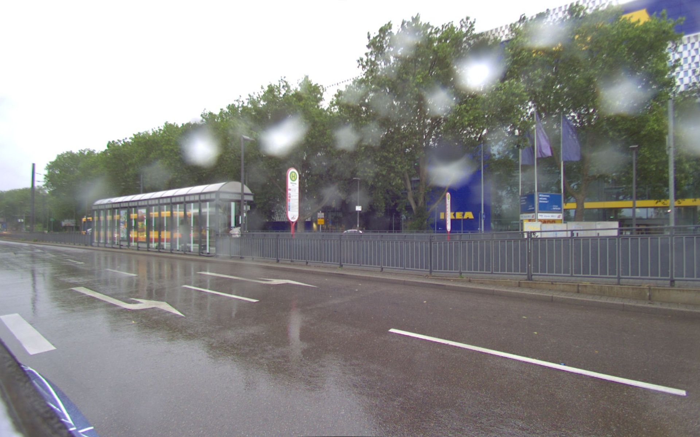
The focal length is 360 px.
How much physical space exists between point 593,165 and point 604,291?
95.8ft

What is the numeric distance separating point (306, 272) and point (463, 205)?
52809mm

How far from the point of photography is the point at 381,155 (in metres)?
31.7

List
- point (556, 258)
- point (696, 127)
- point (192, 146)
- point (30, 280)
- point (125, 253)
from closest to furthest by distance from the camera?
point (556, 258), point (30, 280), point (125, 253), point (696, 127), point (192, 146)

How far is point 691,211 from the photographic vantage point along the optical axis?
42253mm

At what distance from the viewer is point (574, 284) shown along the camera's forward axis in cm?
657

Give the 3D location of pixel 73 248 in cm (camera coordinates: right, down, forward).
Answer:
(-1957, 217, 2625)

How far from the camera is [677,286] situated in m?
5.73

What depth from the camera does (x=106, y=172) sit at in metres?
60.8

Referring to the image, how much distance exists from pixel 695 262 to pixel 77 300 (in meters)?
10.9

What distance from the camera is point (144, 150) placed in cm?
5715

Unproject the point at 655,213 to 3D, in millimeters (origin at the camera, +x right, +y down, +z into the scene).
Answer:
(37870, -478, 44309)

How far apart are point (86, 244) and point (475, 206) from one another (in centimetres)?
5051

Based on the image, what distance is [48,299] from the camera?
7485 millimetres

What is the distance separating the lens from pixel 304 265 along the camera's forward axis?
11.3 meters

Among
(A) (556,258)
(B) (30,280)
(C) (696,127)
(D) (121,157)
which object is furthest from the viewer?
(D) (121,157)

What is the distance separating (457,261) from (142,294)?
17954mm

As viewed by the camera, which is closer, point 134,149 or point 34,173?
point 34,173

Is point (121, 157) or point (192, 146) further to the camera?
point (121, 157)

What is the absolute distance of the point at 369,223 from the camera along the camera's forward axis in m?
59.6

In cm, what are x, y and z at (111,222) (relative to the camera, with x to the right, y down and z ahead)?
(-1464, 33, 2286)

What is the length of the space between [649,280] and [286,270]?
27.6 ft
